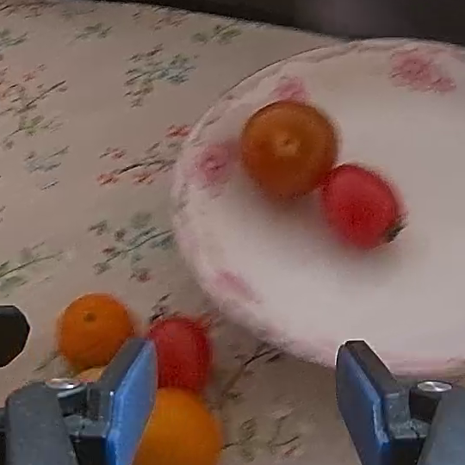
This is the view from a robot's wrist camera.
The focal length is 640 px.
If the orange fruit at (92, 328) and the red tomato at (360, 203) traded places, would the red tomato at (360, 203) then be on the right or left of the orange fruit at (92, 328) in the photo?
(A) right
(B) left
B

Is the left half of the image free of the orange fruit at (92, 328)?
(A) yes
(B) no
B

If the gripper ignored the item closer to the image's bottom edge, which of the orange fruit at (92, 328) or the red tomato at (360, 203) would it pick?
(A) the red tomato
(B) the orange fruit
A

